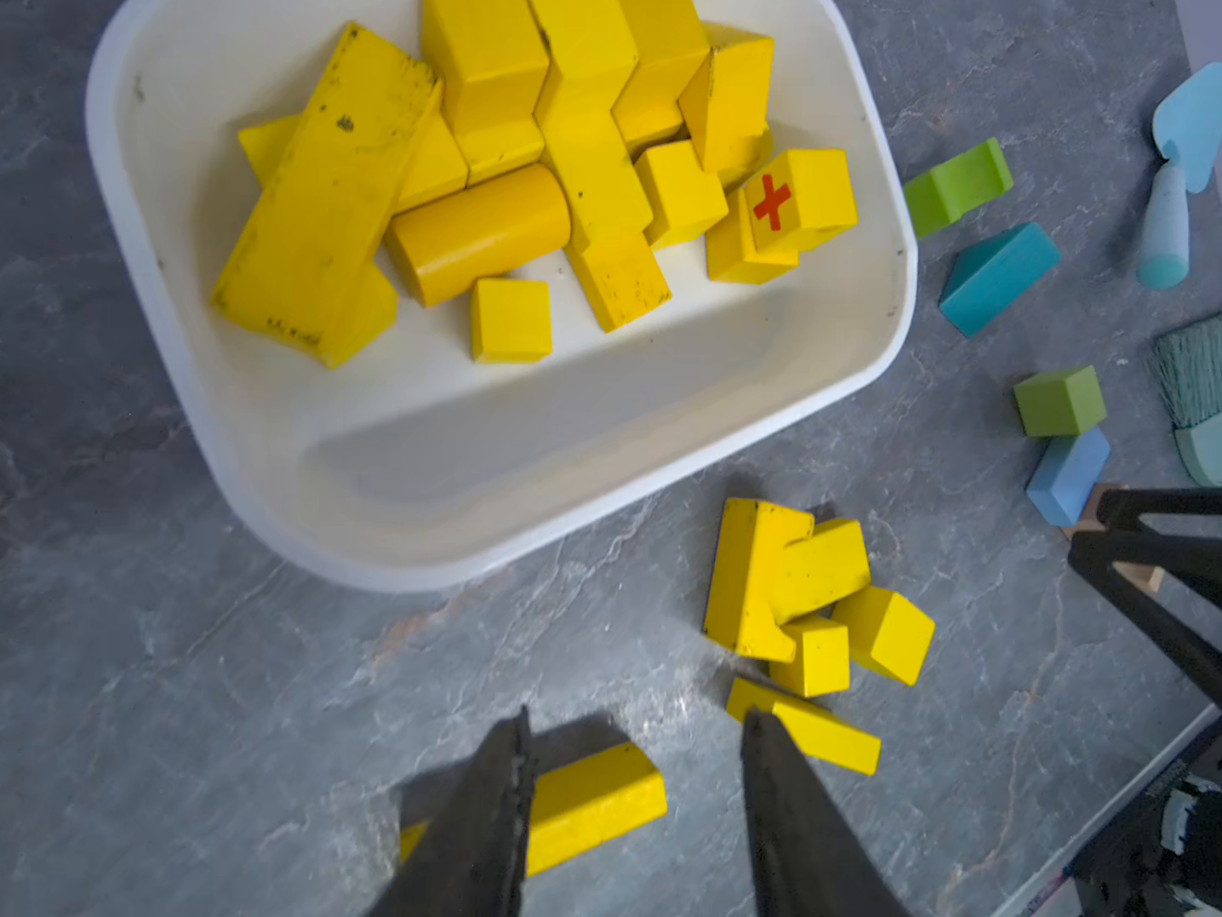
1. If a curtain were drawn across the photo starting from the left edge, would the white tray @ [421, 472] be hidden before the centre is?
yes
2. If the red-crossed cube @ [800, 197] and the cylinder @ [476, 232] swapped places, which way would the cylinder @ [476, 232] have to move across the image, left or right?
right
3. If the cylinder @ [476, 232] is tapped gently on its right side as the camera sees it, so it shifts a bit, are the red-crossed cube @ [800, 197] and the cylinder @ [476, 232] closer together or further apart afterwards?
further apart
